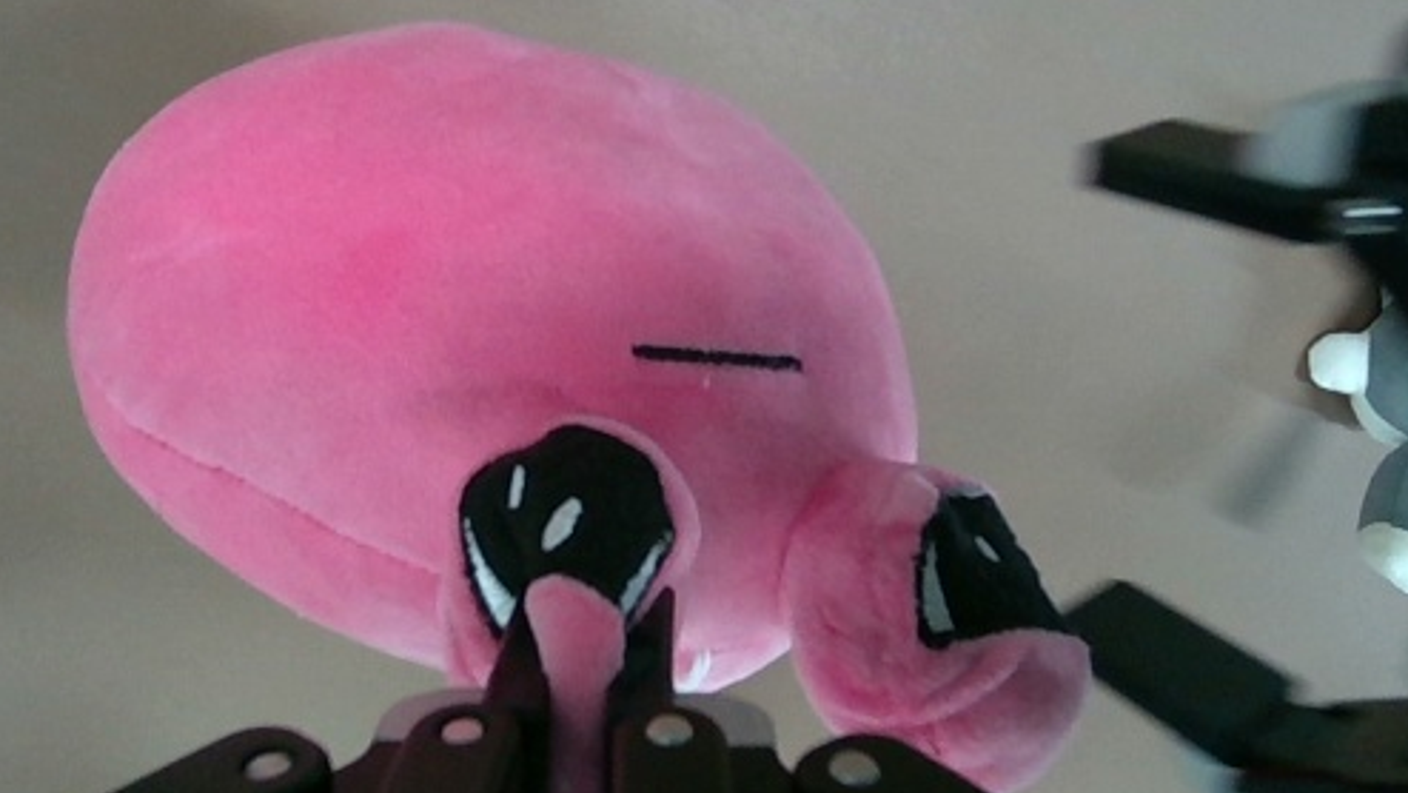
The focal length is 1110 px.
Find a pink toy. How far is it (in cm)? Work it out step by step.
Location: (466, 323)
Edges: (402, 655), (827, 194)
Span in the image = √((827 - 402)² + (655 - 194)²) = 627 px
True span ≈ 11.3 cm
Depth = focal length × true span / span in the image = 1110 × 11.3 / 627 = 20.0 cm
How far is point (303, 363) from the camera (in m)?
0.19
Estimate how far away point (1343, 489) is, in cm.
77.9
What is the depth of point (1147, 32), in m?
0.59
